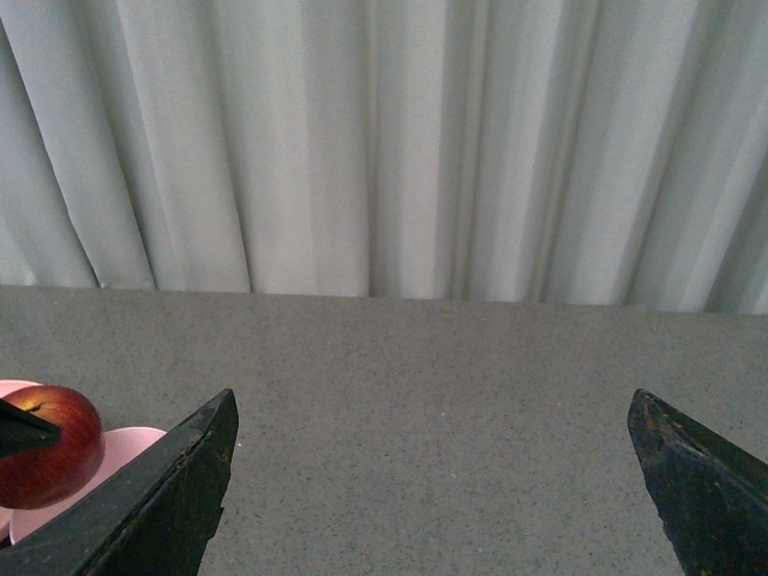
1. In the camera on the hand, the apple at (x=49, y=451) is how much up or down from the gripper center line? (Unit: cm)
The apple at (x=49, y=451) is 15.5 cm down.
2. Compute the distance along the gripper's forward axis from the finger tips to the apple at (x=49, y=451). (Unit: cm)
12.2 cm.
3. If the gripper were to line up with the apple at (x=49, y=451), would it shift left or right?
Easy: left.
